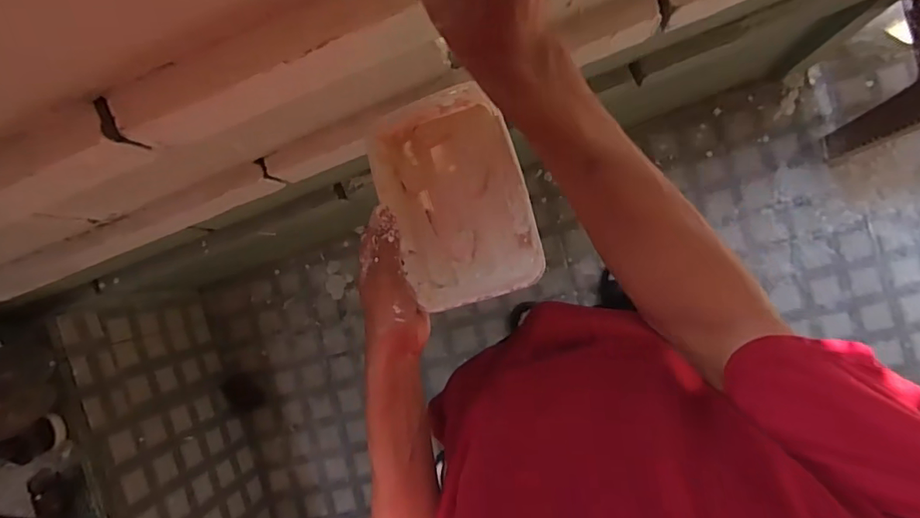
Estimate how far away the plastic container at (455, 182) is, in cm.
43.6
